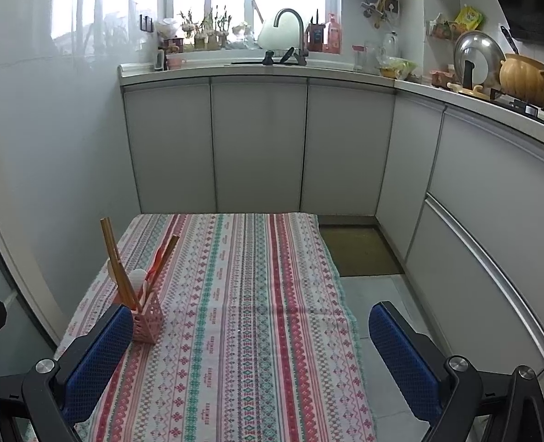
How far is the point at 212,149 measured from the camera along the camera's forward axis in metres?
1.214

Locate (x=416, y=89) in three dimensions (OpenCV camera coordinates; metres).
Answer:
(0.558, -0.499, 0.898)

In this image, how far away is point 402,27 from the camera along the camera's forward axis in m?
1.316

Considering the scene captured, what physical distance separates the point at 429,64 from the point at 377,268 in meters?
1.148

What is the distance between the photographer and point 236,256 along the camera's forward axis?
29.13 inches

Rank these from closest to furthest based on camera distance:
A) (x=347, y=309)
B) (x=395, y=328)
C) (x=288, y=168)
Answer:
(x=395, y=328), (x=347, y=309), (x=288, y=168)

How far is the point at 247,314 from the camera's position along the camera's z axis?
1.862ft

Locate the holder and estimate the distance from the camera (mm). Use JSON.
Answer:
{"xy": [146, 325], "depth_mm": 447}

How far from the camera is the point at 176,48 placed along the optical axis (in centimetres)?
141.7

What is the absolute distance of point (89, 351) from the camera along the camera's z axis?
2.94 inches

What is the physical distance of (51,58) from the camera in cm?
53.4

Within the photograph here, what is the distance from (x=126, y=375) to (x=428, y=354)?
0.518m

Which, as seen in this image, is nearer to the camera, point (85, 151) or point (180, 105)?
point (85, 151)

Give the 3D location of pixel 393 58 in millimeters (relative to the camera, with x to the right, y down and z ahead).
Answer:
(649, -844, 1207)

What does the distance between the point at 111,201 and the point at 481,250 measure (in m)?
1.328

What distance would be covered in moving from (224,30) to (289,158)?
38.11 inches

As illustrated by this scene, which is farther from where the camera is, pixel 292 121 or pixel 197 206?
pixel 197 206

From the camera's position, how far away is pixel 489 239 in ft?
1.974
